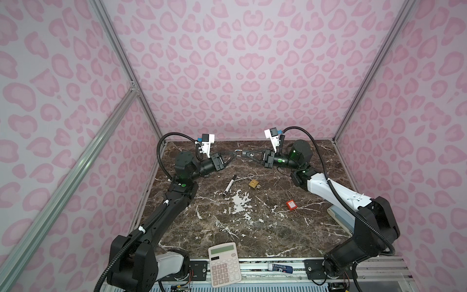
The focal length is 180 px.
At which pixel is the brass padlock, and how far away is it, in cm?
(254, 183), 100.1 cm
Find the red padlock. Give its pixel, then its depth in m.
(291, 204), 0.920 m
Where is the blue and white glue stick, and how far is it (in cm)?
(277, 268), 73.6 cm
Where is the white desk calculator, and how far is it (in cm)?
(224, 269), 73.3 cm
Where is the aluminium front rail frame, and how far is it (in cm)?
(387, 274), 73.9 cm
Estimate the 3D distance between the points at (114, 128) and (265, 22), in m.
0.779
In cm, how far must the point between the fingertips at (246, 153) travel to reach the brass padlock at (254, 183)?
34.5
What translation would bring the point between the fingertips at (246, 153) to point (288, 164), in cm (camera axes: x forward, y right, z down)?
-3.4, 15.4, 3.8
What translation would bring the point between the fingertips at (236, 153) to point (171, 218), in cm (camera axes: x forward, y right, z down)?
-18.0, -18.0, 18.6
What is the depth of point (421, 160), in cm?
70.3
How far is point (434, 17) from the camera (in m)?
0.640
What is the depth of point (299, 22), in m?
0.774
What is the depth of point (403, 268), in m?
0.763
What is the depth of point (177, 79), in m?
0.948
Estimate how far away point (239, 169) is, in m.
1.080
